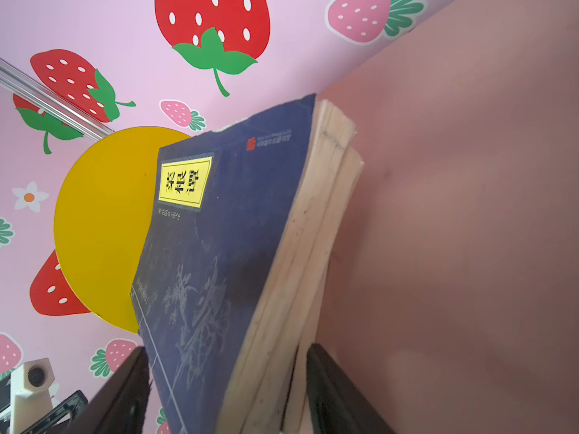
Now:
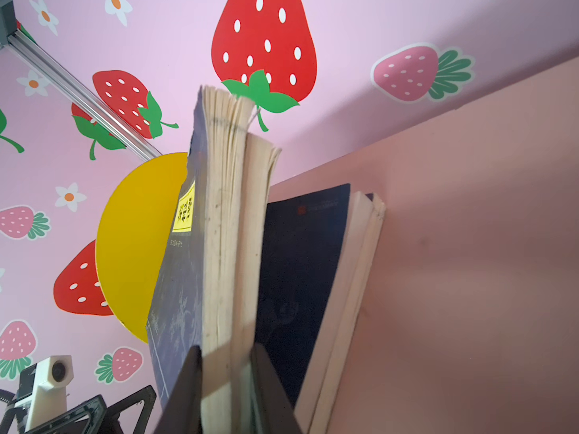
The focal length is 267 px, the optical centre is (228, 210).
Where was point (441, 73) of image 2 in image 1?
[395, 6]
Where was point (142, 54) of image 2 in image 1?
[80, 27]
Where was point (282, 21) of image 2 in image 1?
out of view
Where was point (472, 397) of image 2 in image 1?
[445, 320]
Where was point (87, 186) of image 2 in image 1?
[45, 182]
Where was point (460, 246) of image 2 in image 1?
[424, 171]
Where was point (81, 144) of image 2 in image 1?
[32, 138]
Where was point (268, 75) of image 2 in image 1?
[220, 33]
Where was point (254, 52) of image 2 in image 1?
[201, 9]
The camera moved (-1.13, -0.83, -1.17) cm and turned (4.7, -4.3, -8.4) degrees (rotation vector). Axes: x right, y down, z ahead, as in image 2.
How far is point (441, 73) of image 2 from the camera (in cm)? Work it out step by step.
Match in image 1: (395, 6)
Lens distortion: small, but non-square pixels can throw off triangulation
Depth ≈ 30.5 cm
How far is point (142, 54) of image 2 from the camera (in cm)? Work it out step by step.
Match in image 1: (80, 27)
Lens distortion: small, but non-square pixels can throw off triangulation
Depth ≈ 50.0 cm
